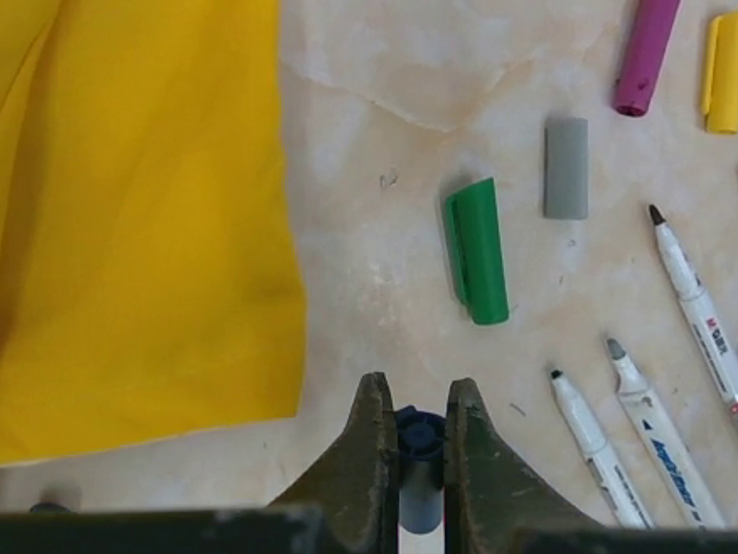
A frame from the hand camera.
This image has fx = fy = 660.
Q1. Quick check: width of the grey cap near column 565, row 167?
A1. 1.4 cm

Q2. Tell which is farther away: the yellow T-shirt or the green cap near column 475, row 251.
a) the yellow T-shirt
b) the green cap
A2. b

Q3. closest to cam between the dark blue cap near column 420, row 448 and the purple cap near column 646, row 46?
a) the purple cap
b) the dark blue cap
A3. b

Q4. For a two-finger grasp, how wide is the green cap near column 475, row 251?
A4. 1.5 cm

Q5. Camera distance of the yellow cap near column 728, row 69?
a) 45.9 cm
b) 31.9 cm
c) 22.2 cm
A5. c

